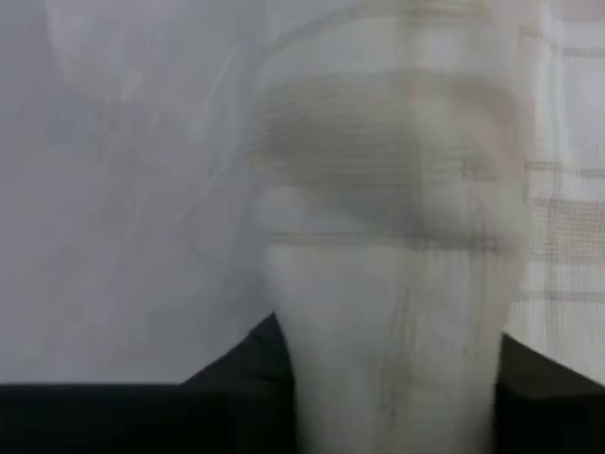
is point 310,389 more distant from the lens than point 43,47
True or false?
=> False.
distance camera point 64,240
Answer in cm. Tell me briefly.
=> 13 cm, roughly.
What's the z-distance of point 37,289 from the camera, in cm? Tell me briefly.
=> Estimated at 13 cm.
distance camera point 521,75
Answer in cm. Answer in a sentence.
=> That's 13 cm.
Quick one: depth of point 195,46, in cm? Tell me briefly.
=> 14 cm or so.
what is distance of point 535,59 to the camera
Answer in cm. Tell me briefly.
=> Estimated at 13 cm.
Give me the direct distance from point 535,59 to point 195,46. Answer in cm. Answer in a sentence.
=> That's roughly 11 cm.
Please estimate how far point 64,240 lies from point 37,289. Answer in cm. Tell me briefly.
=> 2 cm
